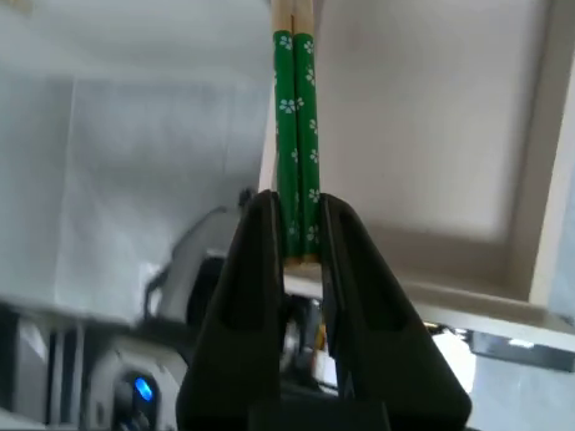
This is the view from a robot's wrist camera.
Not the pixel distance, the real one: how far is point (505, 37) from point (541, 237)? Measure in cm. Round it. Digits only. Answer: 30
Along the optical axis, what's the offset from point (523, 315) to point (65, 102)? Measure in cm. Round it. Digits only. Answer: 76
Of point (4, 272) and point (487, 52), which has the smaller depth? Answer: point (487, 52)
